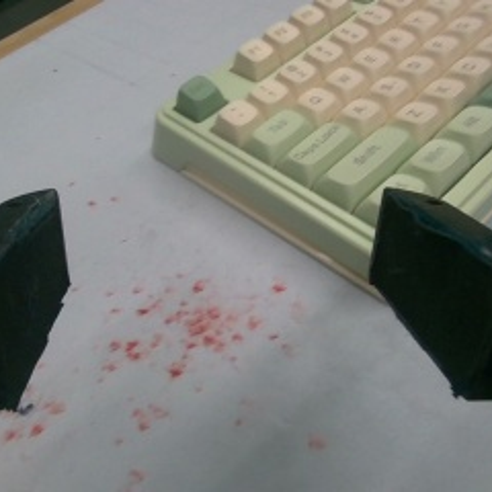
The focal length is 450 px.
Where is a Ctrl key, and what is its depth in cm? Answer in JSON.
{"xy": [201, 99], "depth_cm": 20.1}
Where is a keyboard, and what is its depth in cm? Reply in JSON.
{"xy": [421, 97], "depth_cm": 18.2}
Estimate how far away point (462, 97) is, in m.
0.18
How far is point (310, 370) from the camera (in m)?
0.15
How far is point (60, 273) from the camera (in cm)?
10.4
